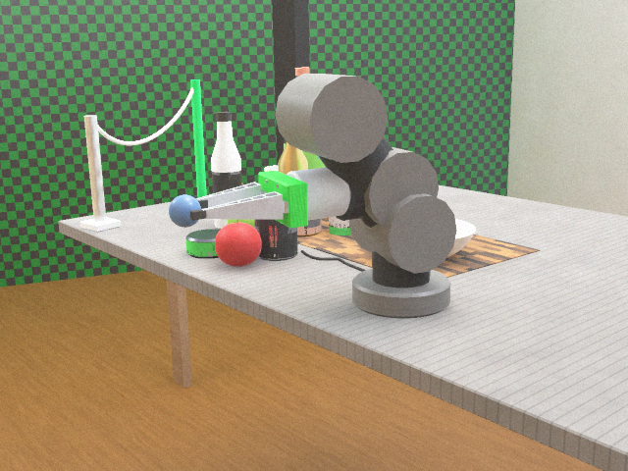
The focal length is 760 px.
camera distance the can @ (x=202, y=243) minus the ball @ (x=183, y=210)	1.4 feet.
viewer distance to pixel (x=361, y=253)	4.4 feet.
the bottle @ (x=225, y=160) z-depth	5.0 feet.
